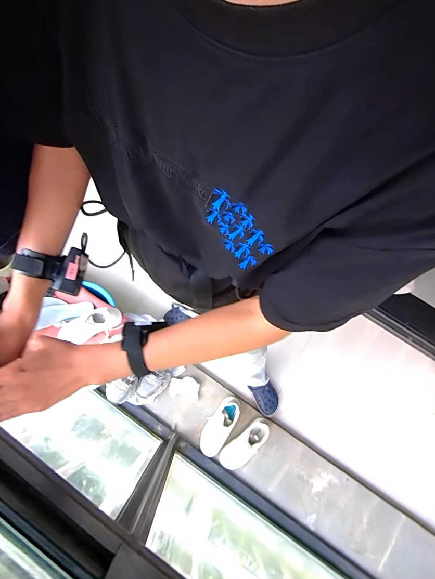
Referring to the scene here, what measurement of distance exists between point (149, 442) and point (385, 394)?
1150 millimetres

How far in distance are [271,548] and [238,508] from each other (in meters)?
0.168

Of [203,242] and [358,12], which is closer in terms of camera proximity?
[358,12]

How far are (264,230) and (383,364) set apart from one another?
1.655 m

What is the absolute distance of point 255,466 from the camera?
127.5cm

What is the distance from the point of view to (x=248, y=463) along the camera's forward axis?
49.91 inches

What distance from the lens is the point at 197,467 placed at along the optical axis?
4.009 ft

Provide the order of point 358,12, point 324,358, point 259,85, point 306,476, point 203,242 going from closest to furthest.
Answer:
point 358,12
point 259,85
point 203,242
point 306,476
point 324,358

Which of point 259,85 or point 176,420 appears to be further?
point 176,420

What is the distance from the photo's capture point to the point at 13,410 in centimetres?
37.7

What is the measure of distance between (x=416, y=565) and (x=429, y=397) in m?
0.689

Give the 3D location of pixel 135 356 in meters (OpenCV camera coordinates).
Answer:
(-0.109, 0.089, 0.391)

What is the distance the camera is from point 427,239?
19.2 centimetres

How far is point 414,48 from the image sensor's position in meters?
0.131

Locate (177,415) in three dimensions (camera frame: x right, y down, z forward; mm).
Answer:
(-175, 549, 1282)

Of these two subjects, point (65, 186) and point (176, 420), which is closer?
point (65, 186)

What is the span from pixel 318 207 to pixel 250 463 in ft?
4.391

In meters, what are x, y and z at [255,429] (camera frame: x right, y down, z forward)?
(0.158, 0.585, 1.234)

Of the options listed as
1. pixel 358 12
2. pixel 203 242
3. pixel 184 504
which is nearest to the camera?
pixel 358 12

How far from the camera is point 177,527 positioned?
106.5 centimetres

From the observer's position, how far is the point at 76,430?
1110 millimetres

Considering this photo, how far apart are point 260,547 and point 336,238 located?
4.153 feet

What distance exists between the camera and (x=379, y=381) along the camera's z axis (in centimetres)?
151.9
